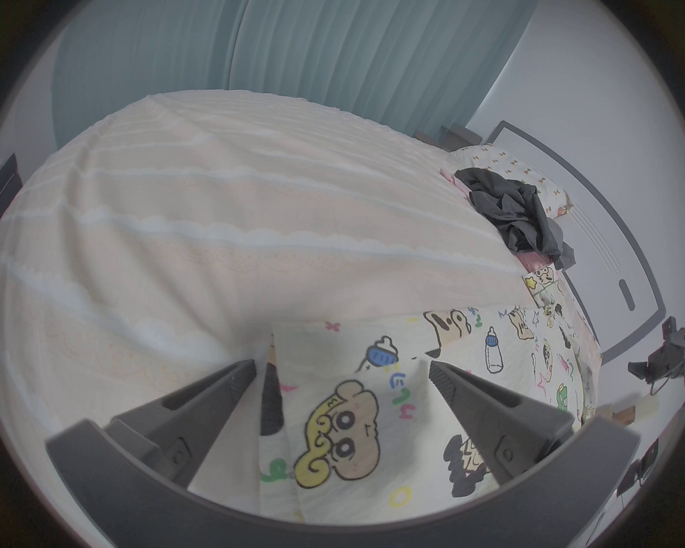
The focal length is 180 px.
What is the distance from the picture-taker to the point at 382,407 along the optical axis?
7.8 centimetres

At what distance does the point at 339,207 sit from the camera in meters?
0.17

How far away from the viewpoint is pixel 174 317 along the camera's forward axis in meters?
0.07

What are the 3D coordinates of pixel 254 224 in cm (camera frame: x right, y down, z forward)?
(-6.1, -3.5, 12.2)

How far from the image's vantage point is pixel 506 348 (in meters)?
0.13

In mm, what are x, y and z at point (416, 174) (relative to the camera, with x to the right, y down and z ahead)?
(156, -207, 342)

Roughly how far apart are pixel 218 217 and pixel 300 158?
14.4 centimetres

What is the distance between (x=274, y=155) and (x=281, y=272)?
0.558ft

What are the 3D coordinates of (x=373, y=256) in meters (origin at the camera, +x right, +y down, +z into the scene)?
(0.024, -0.014, 0.142)

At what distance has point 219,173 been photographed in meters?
0.14

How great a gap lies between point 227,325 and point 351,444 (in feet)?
0.26

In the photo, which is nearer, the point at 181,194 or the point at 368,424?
the point at 368,424

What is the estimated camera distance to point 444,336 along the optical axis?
0.11 metres

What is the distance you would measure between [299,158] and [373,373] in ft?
0.78

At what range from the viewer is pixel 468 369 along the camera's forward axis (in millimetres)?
102

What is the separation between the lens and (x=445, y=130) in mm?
1134

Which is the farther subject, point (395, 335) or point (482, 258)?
point (482, 258)

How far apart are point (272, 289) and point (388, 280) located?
0.08 metres

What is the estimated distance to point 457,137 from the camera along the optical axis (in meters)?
1.05

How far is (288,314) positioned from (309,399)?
1.66 inches

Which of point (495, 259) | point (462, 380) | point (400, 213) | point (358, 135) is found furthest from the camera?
point (358, 135)

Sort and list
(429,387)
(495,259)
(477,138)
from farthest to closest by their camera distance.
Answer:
(477,138), (495,259), (429,387)

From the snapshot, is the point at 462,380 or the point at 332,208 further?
the point at 332,208
